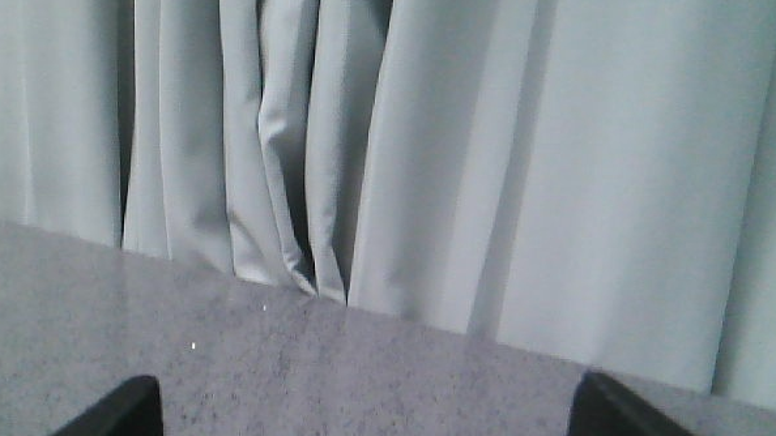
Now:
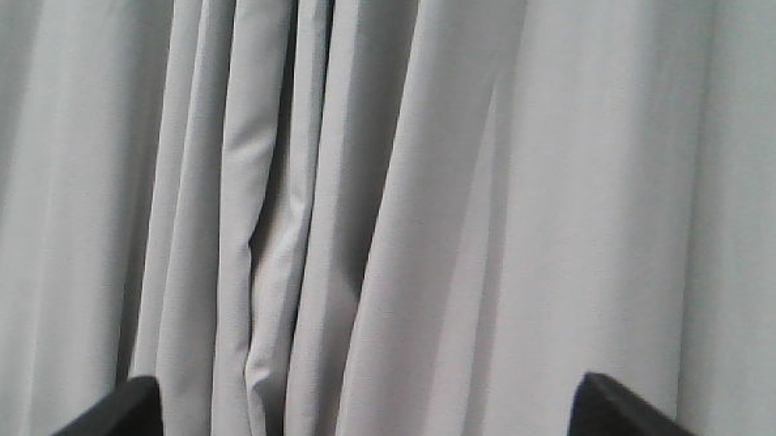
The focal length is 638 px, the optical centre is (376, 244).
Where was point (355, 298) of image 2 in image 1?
[381, 38]
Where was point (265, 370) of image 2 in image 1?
[281, 122]
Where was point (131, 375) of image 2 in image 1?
[134, 142]
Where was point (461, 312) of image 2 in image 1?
[507, 54]
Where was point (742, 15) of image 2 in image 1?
out of view
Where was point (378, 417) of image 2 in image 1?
[408, 176]
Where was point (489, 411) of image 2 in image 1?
[533, 170]
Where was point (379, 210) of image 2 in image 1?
out of view
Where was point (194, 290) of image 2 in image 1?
[192, 36]
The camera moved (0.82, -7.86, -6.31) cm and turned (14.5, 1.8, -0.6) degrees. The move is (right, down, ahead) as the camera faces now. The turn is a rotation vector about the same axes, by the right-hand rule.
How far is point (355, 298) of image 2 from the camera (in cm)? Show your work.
Same point in image 1: (381, 38)
Lens distortion: small
Without the rotation = (381, 38) rotated by (-14.5, -1.8, 0.6) degrees = (362, 206)
Shift in y = 206 − 298 = -92 px
Pixels from centre = 206 − 244 = -38 px
Depth = (focal length × move down − pixels from centre × move ahead) / shift = (638 × (-7.86) − (-38) × (-6.31)) / (-92) = (-5014.68 − 239.78) / (-92) = -5254.46 / (-92) = 57.1 cm
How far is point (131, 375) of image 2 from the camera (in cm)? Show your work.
Same point in image 1: (134, 142)
Lens distortion: small
Without the rotation = (134, 142) rotated by (-14.5, -1.8, 0.6) degrees = (113, 302)
Shift in y = 302 − 375 = -73 px
Pixels from centre = 302 − 244 = 58 px
Depth = (focal length × move down − pixels from centre × move ahead) / shift = (638 × (-7.86) − 58 × (-6.31)) / (-73) = (-5014.68 − (-365.98)) / (-73) = -4648.7 / (-73) = 63.7 cm
